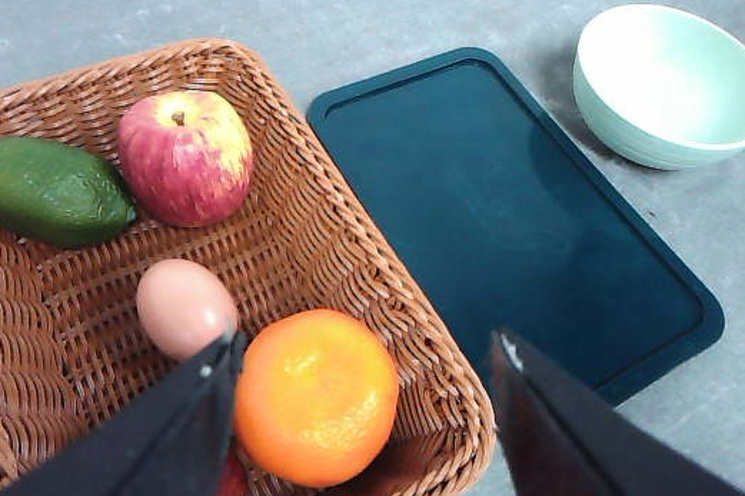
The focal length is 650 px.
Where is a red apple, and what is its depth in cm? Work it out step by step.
Location: (183, 139)
Edges: (175, 91), (197, 225)
Apparent span = sqrt((197 - 175)^2 + (225 - 91)^2) = 136 px
Real span: about 7.6 cm
Distance from the camera = focal length * real span / apparent span = 650 * 7.6 / 136 = 36.3 cm
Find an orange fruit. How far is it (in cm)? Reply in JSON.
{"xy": [316, 389], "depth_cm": 28.1}
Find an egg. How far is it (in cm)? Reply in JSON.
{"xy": [186, 309], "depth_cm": 31.6}
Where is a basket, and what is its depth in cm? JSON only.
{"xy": [49, 346], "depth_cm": 33.2}
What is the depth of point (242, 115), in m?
0.41
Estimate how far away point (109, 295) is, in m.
0.36
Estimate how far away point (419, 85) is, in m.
0.49
